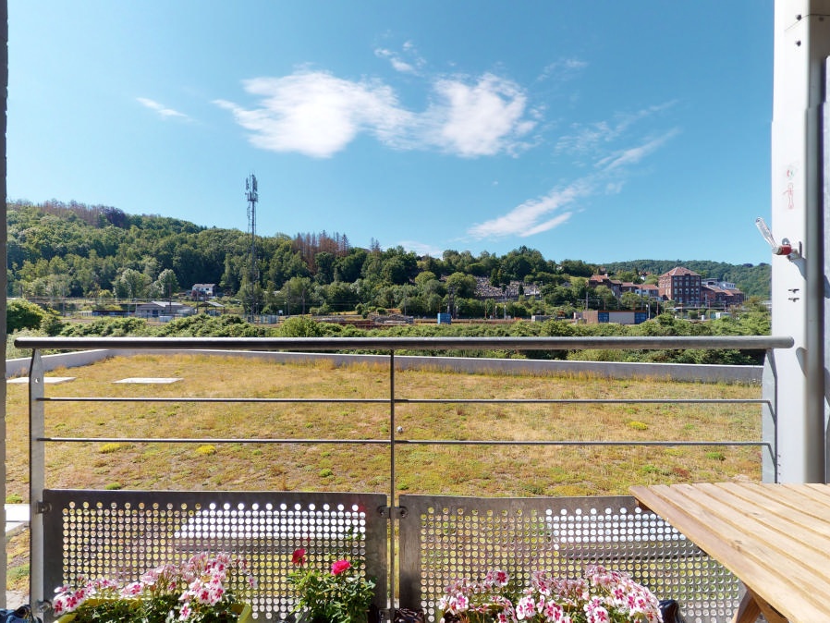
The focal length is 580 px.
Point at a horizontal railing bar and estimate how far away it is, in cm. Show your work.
Location: (424, 341)
Edges: (14, 341), (790, 341)
Span in the image = 790 - 14 = 776 px
Real span ≈ 269.0 cm
Depth = focal length * real span / span in the image = 580 * 269.0 / 776 = 201.1 cm
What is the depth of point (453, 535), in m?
2.010
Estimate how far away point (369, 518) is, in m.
2.009
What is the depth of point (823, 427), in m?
2.016
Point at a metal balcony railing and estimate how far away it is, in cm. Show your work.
Location: (365, 513)
Edges: (32, 485), (764, 458)
Span in the image = sqrt((764 - 32)^2 + (485 - 458)^2) = 732 px
Real span ≈ 256.0 cm
Depth = focal length * real span / span in the image = 580 * 256.0 / 732 = 202.8 cm
